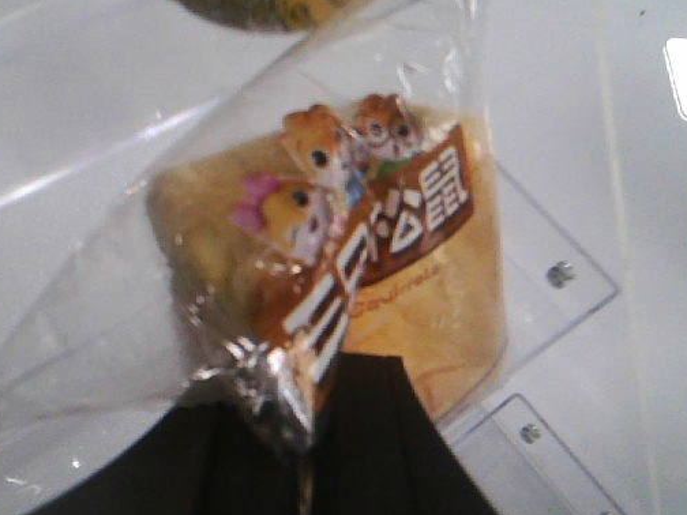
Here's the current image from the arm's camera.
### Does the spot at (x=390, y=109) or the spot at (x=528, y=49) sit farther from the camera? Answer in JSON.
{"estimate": "spot at (x=528, y=49)"}

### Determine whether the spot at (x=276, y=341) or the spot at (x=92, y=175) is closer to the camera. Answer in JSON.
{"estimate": "spot at (x=276, y=341)"}

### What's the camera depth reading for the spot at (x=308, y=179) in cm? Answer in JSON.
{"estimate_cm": 11.2}

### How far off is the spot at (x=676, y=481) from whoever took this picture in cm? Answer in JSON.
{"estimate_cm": 31.5}

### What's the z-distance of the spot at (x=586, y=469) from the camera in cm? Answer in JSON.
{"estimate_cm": 31.1}

